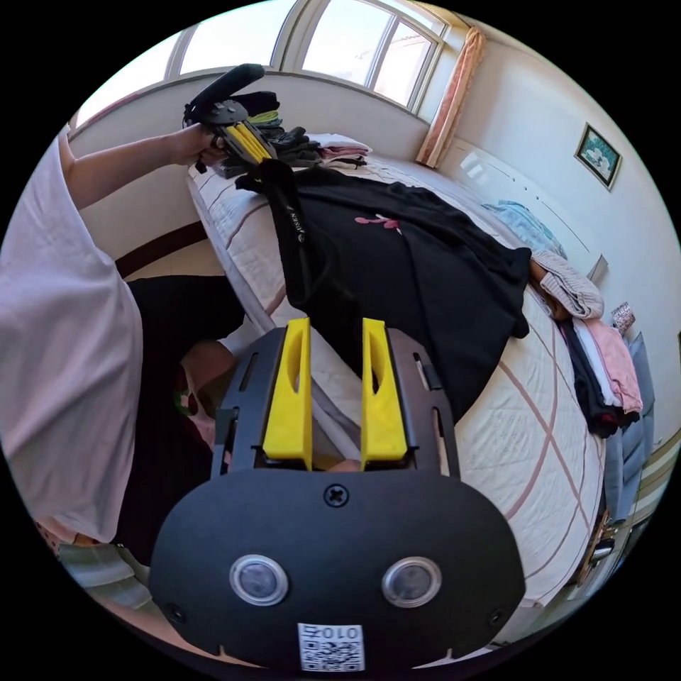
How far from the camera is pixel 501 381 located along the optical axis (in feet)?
0.62

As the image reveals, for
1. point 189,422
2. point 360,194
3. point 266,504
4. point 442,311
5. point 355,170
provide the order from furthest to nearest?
point 355,170 > point 360,194 > point 189,422 > point 442,311 > point 266,504

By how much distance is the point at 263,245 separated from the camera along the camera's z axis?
258 millimetres

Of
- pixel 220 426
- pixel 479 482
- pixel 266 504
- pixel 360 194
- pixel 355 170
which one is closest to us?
pixel 266 504

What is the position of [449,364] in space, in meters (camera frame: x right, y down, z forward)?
(0.104, 0.016, 0.172)

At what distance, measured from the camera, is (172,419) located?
0.22m

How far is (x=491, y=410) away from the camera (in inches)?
6.63

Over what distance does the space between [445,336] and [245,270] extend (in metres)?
0.29

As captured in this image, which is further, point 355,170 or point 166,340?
point 355,170

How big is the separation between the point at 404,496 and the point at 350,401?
0.493ft

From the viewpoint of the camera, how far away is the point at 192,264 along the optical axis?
37.21 inches

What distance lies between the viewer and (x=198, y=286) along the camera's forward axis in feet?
1.23

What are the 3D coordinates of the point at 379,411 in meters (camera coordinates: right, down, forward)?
(0.015, 0.024, 0.072)

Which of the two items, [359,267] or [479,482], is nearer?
[479,482]

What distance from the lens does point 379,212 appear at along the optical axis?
1.027 ft

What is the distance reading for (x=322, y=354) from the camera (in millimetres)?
203

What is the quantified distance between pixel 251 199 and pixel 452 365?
16.63 inches

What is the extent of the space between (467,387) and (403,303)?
109 mm

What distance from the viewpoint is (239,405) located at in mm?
73

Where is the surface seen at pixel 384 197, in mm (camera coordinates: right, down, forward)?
(103, -348, 378)

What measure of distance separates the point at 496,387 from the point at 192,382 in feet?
1.65

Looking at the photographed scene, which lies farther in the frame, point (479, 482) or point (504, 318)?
point (504, 318)

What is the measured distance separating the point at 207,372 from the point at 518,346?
61.4 centimetres
